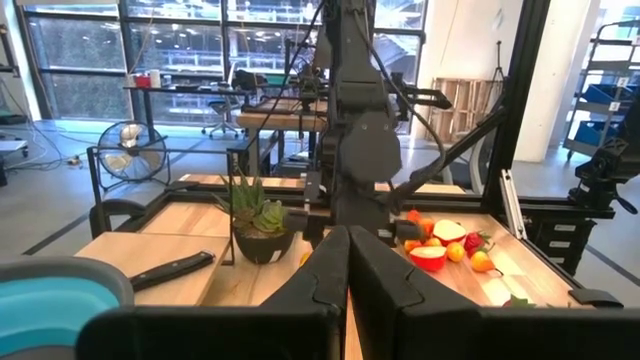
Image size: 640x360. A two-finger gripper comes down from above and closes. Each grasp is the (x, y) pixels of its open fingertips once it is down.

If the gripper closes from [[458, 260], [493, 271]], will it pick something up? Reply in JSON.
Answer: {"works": false, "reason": "blocked"}

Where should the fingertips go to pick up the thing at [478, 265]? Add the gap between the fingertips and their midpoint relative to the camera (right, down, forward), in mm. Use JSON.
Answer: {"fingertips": [[469, 257], [496, 276]], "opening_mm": 56, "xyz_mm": [260, 135, 522]}

